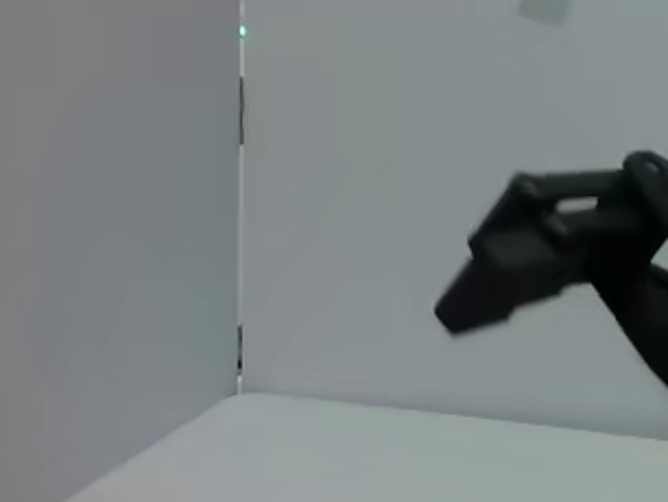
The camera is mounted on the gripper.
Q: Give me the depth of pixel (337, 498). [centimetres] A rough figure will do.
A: around 72 cm
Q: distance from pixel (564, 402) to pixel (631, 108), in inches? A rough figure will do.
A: around 8 in
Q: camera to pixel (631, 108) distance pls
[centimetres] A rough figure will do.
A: around 81 cm
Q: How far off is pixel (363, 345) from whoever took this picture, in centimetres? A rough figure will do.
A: around 89 cm
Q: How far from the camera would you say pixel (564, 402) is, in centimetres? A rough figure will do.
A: around 85 cm
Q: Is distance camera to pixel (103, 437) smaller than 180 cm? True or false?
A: true
